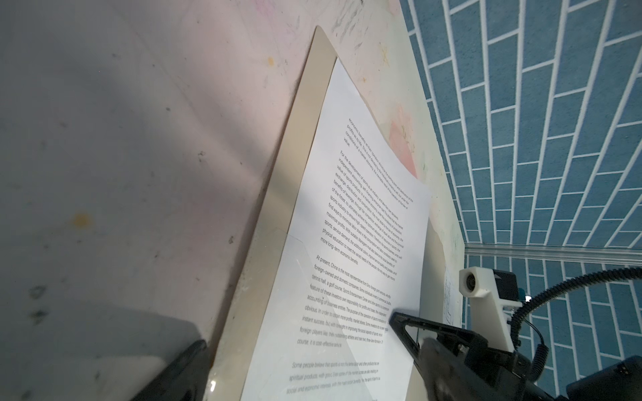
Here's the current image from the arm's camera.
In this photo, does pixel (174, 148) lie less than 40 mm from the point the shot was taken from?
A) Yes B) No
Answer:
B
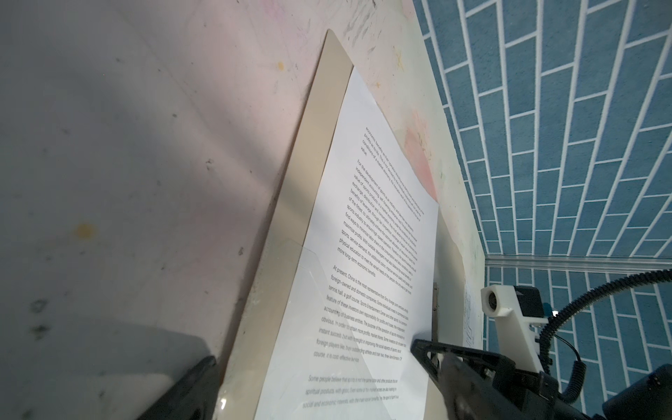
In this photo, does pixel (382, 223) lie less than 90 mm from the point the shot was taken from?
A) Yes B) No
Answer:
B
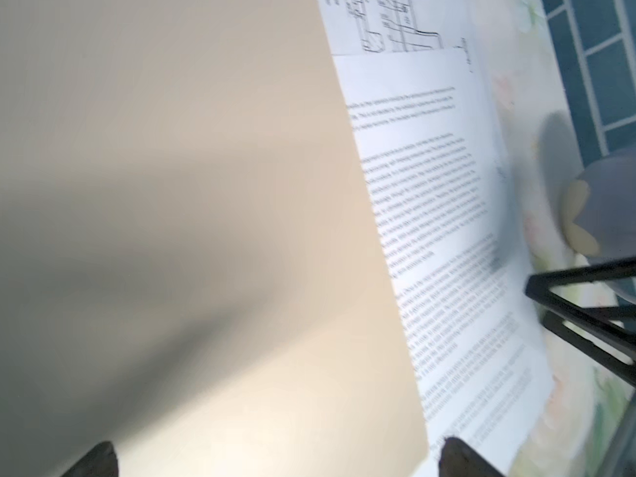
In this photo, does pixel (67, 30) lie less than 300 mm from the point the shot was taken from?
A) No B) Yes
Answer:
B
